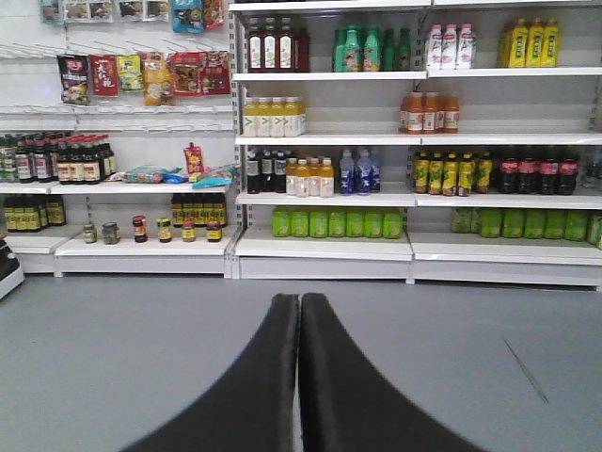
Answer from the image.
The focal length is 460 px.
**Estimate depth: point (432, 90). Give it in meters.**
2.2

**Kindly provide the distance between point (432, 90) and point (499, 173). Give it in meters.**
0.5

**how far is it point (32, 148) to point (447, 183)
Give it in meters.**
2.1

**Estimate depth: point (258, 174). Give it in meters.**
2.2

